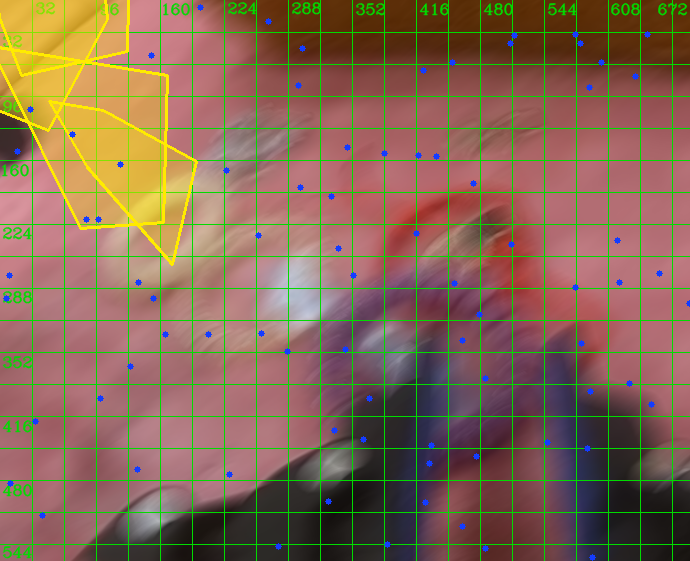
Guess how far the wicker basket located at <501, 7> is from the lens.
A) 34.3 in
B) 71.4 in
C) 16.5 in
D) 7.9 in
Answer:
D
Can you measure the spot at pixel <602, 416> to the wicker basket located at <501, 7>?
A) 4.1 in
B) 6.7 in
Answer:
B
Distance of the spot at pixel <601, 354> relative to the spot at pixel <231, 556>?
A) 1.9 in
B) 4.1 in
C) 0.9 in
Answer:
B
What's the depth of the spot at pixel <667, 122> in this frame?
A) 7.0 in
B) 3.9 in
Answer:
A
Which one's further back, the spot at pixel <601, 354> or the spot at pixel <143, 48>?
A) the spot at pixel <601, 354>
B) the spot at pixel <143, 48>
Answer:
B
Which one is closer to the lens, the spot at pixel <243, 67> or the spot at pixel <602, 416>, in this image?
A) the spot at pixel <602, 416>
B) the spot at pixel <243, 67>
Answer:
A
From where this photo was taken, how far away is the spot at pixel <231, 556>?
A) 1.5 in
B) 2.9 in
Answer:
B
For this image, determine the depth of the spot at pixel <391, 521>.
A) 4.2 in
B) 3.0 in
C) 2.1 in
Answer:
B
